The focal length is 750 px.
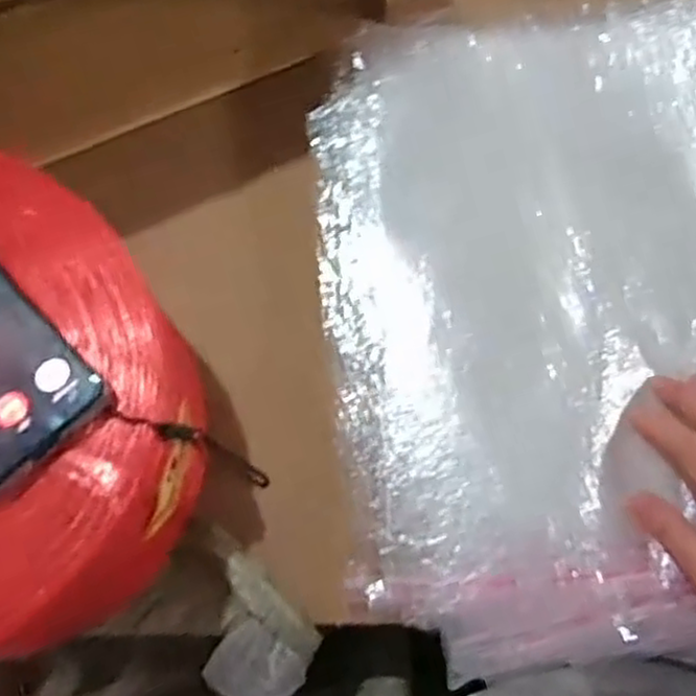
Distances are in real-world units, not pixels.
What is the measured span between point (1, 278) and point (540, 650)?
35.8cm

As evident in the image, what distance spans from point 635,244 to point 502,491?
0.200 meters

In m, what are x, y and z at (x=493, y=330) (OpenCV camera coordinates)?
(0.095, -0.012, 0.479)

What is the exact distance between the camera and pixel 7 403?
0.372m

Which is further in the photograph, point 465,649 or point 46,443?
point 465,649

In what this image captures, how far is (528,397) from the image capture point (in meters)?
0.471

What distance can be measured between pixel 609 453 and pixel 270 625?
0.757ft

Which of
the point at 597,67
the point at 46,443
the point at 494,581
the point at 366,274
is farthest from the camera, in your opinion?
the point at 597,67

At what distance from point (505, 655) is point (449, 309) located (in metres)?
0.206

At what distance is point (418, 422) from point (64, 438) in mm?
201

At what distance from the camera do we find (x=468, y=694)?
0.558m

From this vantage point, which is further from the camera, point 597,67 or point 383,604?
point 597,67

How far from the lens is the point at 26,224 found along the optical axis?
0.410 metres

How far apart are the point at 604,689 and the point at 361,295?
37.4 cm

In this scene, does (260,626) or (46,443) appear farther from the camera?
(260,626)

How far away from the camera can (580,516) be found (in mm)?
453

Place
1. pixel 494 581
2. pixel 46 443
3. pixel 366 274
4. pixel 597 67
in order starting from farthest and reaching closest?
pixel 597 67, pixel 366 274, pixel 494 581, pixel 46 443

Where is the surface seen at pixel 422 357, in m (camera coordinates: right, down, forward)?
(0.049, 0.005, 0.476)

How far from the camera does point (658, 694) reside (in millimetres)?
584

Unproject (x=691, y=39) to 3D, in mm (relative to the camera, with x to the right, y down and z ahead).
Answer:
(264, -237, 546)

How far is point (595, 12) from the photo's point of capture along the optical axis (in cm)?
57.3

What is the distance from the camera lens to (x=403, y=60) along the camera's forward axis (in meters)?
0.523

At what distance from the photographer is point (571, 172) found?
20.40 inches
